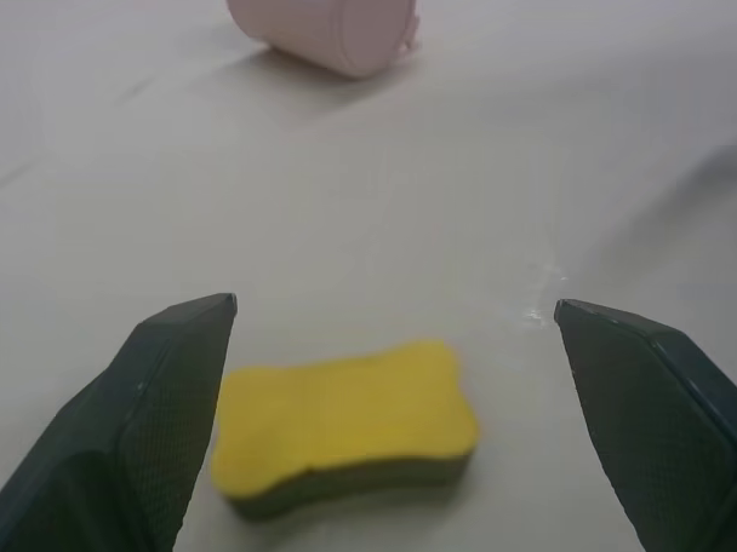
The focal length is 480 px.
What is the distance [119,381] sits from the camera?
0.06 m

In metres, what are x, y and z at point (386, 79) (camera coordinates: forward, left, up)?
(0.289, -0.011, 0.119)

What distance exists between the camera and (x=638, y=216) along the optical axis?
0.20 metres

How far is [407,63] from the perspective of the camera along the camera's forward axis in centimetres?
30.0

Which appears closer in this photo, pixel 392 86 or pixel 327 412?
pixel 327 412

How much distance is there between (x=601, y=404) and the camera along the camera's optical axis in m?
0.08

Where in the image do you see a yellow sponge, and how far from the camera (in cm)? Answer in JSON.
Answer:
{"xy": [343, 420], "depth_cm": 12.4}

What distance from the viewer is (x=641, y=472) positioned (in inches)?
2.79

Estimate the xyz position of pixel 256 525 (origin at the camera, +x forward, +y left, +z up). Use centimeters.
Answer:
(11.6, 2.8, -6.2)

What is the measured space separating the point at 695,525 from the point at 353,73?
0.27 m

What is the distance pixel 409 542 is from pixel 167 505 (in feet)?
0.22

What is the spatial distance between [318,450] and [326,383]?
0.02 meters

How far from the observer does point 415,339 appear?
0.15 m

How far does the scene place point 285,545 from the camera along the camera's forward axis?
4.45 inches

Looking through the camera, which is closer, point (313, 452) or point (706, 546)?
point (706, 546)

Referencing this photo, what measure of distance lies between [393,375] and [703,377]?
7.9cm

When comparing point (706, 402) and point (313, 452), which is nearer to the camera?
point (706, 402)

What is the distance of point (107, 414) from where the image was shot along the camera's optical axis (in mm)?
59

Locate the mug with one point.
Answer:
(325, 27)
